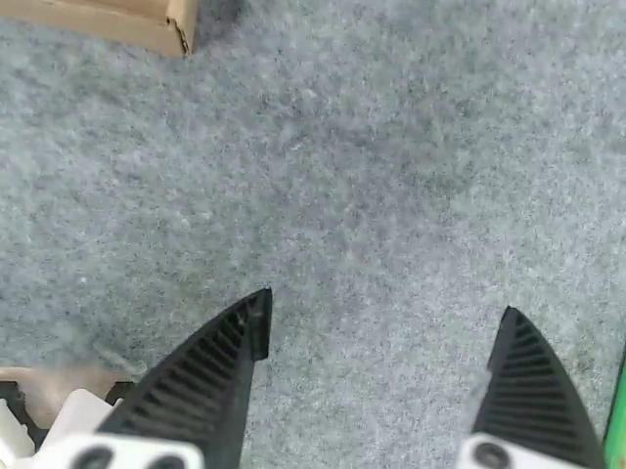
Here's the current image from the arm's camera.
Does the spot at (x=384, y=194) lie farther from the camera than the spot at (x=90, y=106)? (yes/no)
Yes.
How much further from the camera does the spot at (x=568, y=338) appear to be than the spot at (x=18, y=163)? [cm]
7.8 centimeters.
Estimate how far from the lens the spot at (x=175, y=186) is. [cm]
19.8 centimeters.
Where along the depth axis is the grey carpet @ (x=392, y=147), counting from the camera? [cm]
21.6 centimeters.
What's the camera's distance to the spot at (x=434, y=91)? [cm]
21.5 centimeters.
